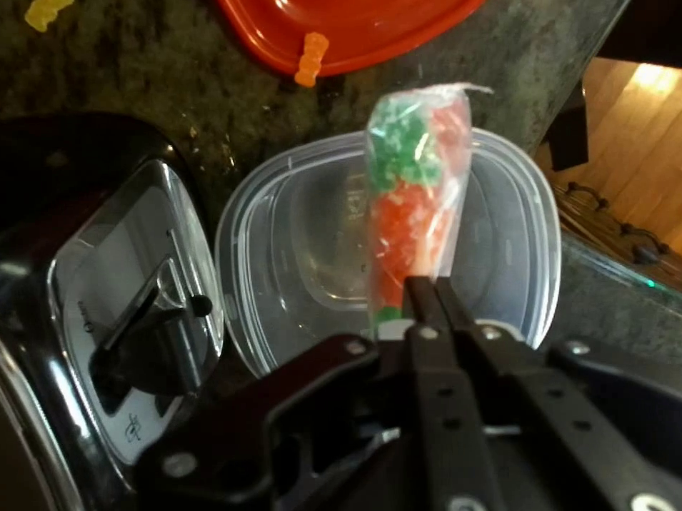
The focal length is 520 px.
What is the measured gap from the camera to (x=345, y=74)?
30.4 cm

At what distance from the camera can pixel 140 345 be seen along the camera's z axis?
0.688ft

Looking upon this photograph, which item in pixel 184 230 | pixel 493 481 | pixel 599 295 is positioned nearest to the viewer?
pixel 493 481

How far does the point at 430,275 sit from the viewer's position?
17.4cm

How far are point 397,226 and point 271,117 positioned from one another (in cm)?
16.9

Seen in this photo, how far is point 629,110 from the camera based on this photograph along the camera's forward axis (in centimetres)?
119.0

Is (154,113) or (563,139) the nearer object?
(154,113)

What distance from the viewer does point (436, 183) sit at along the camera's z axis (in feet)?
0.55

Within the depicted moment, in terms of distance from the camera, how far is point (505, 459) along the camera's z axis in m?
0.09

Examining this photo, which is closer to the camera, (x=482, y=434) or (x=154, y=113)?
(x=482, y=434)

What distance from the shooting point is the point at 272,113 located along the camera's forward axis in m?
0.31

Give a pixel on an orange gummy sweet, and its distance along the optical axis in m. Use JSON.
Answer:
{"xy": [311, 59], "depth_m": 0.284}

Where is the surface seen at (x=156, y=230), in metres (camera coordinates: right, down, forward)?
(-0.092, -0.013, 0.258)

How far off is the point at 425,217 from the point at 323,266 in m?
0.17

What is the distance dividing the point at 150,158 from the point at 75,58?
0.09m

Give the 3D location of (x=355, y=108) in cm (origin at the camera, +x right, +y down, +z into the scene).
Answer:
(0.8, -8.7, 31.1)

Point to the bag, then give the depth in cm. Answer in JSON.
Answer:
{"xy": [412, 191], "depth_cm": 16.8}

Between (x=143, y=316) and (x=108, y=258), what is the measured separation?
35 millimetres

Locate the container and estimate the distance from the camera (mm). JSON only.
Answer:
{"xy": [508, 234], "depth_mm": 275}

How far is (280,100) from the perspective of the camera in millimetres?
308
